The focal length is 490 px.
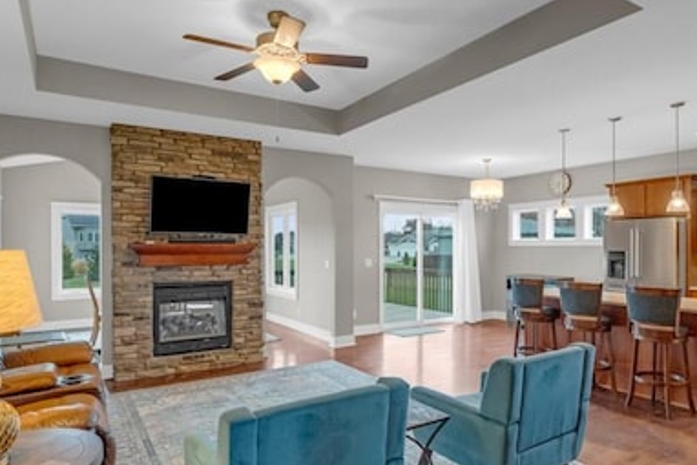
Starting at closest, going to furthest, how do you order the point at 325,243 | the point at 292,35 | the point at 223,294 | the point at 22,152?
the point at 292,35 < the point at 22,152 < the point at 223,294 < the point at 325,243

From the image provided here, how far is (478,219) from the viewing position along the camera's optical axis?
29.5ft

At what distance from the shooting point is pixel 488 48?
144 inches

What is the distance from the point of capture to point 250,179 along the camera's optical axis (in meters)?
5.88

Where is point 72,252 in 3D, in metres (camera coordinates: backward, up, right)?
(-8.14, -0.35, -4.54)

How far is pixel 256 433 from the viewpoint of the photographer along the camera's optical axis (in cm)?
154

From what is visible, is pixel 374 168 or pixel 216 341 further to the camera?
pixel 374 168

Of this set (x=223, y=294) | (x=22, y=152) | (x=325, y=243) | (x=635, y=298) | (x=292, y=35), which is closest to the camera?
(x=292, y=35)

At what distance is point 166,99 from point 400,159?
354 centimetres

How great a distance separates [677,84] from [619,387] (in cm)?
271

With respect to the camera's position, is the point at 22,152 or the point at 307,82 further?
the point at 22,152

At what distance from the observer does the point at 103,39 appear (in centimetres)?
378

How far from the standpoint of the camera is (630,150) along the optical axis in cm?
648

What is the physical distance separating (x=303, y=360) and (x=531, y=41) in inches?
167

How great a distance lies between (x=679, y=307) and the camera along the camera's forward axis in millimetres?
3799

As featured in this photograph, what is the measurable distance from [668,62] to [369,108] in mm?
2601

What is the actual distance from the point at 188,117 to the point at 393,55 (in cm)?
212

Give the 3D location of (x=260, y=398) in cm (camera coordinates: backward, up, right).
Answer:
(-442, -152, -80)

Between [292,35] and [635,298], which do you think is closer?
[292,35]

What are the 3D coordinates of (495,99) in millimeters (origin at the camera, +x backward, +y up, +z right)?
(-4277, 1143, 1275)

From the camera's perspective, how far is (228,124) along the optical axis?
5.15 meters

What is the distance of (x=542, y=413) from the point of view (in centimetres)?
231

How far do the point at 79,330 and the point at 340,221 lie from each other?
468cm
